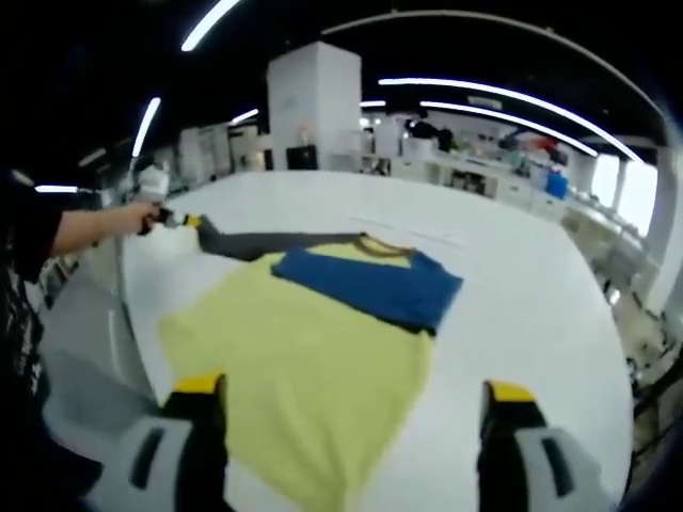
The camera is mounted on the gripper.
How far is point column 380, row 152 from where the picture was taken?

~2.29m

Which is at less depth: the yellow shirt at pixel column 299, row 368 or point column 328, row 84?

the yellow shirt at pixel column 299, row 368

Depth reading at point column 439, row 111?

~4.56m

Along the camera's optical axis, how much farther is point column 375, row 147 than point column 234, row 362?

~2.08m

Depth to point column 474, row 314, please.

~0.29m

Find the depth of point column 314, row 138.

~2.48m

